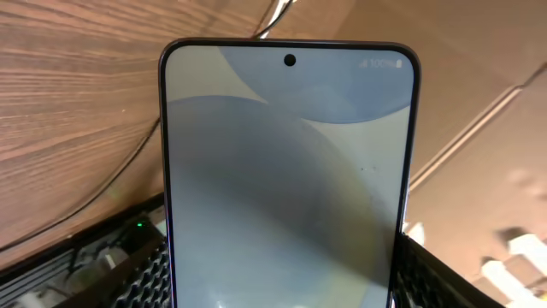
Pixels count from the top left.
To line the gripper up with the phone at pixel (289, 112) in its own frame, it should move 1 centimetre to the right and 5 centimetres up.
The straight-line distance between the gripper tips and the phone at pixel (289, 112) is 5 centimetres.
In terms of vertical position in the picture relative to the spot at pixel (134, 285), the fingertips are further up.
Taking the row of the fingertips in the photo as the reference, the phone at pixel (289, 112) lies above it.
